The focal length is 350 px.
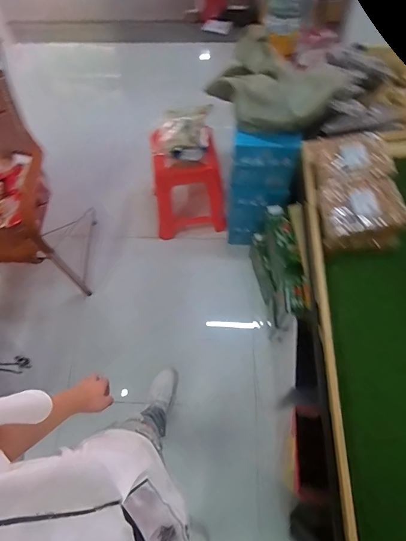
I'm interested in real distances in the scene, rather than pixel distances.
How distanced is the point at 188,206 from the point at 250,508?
4.697 ft

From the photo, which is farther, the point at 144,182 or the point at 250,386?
the point at 144,182

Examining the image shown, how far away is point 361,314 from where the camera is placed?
3.391ft

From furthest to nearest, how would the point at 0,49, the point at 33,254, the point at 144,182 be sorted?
the point at 144,182, the point at 33,254, the point at 0,49

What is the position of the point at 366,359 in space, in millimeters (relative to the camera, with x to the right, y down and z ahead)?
(462, 252, 977)

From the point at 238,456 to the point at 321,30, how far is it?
239.3 cm

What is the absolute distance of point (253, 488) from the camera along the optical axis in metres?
1.311

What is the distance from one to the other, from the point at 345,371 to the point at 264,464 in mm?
598

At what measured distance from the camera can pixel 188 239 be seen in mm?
1746

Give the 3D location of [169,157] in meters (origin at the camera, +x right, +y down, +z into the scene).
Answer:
(-0.133, -0.444, 1.357)

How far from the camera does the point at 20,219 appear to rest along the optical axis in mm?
1172

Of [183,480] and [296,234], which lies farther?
[183,480]

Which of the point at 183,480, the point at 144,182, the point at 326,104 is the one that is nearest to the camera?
the point at 326,104

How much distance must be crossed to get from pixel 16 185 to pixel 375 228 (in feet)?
3.834

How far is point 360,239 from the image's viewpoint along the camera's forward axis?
924 mm

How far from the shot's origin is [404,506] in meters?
0.751

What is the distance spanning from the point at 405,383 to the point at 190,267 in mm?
1099

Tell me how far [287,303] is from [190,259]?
2.251 ft

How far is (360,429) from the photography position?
0.889 metres

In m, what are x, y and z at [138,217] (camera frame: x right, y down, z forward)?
(-0.323, -0.266, 1.734)

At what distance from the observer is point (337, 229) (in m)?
0.934

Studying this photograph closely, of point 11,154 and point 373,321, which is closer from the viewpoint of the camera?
point 373,321

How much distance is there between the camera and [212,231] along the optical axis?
1736 millimetres
